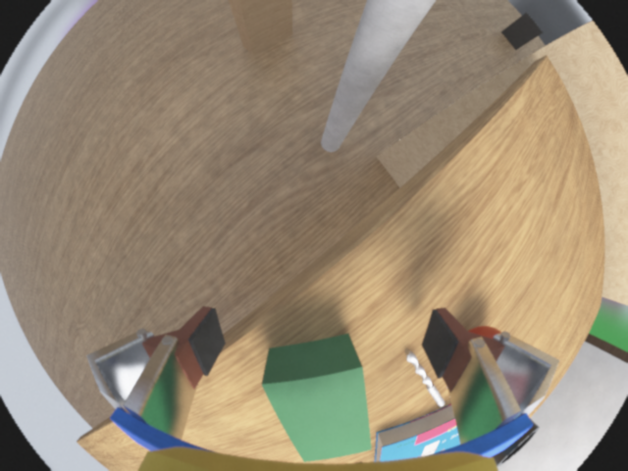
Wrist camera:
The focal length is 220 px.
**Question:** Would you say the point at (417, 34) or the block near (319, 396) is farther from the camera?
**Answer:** point at (417, 34)

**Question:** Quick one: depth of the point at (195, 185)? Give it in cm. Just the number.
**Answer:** 92.6

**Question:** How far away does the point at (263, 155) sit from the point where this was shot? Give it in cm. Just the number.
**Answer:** 93.5

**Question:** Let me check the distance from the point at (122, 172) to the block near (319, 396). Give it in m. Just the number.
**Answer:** 1.432

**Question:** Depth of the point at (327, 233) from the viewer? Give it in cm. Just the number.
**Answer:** 98.9

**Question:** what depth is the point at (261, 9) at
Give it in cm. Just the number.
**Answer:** 57.2

